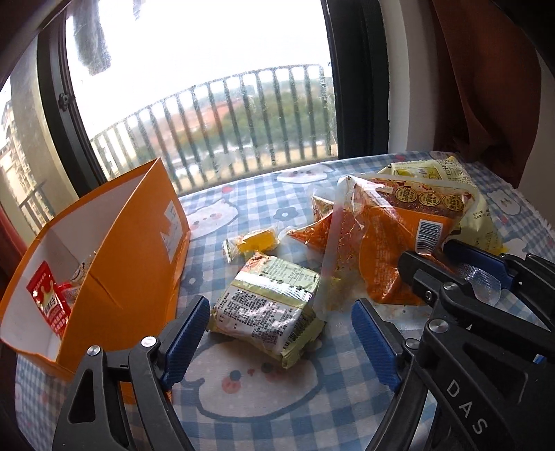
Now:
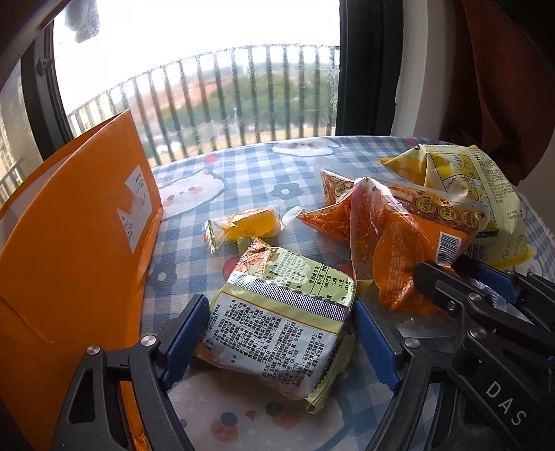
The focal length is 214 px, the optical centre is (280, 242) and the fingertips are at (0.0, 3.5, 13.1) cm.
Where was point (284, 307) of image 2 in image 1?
[269, 292]
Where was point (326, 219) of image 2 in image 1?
[309, 234]
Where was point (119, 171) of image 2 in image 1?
[159, 205]
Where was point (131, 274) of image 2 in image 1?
[169, 279]
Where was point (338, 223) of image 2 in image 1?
[317, 236]
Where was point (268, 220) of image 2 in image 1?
[268, 237]
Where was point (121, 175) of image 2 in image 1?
[161, 208]
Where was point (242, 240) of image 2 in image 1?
[248, 253]
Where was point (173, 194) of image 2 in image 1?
[198, 220]
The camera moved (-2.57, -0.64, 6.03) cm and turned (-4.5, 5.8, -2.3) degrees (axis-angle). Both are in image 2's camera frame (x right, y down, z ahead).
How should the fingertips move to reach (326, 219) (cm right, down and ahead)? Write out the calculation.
Same point in image 1: (309, 234)
Lens distortion: small
With the camera's turn undone = (309, 234) rotated by (4.5, -5.8, 2.3) degrees = (288, 218)
Parallax in x = 288 − 326 = -38 px
Pixels from centre = 288 − 280 = 8 px
Depth = (focal length × move right − pixels from centre × move ahead) ÷ parallax = (214 × (-2.57) − 8 × 6.03) ÷ (-38) = (-549.98 − 48.24) ÷ (-38) = -598.22 ÷ (-38) = 15.7 cm
Right of the camera = (x − centre x) × depth ÷ focal length = (326 − 280) × 15.7 ÷ 214 = 3.4 cm
Down from the camera = (y − centre y) × depth ÷ focal length = (219 − 242) × 15.7 ÷ 214 = -1.7 cm
Offset = (right, down, depth) − fingertips = (3.4, -1.7, 15.7) − (0.0, 3.5, 13.1) = (3.4, -5.2, 2.6) cm
If I closed now, would that point be between the fingertips? no
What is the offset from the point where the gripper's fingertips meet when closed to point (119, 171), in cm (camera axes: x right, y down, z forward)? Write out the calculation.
Same point in image 1: (159, 205)
Lens distortion: too large to triangulate
Depth ≈ 11.2 cm
Right of the camera ≈ -11.3 cm
Down from the camera ≈ -5.0 cm
Offset = (right, down, depth) − fingertips = (-11.3, -5.0, 11.2) − (0.0, 3.5, 13.1) = (-11.3, -8.5, -1.9) cm
If I closed now, would that point be between the fingertips? no
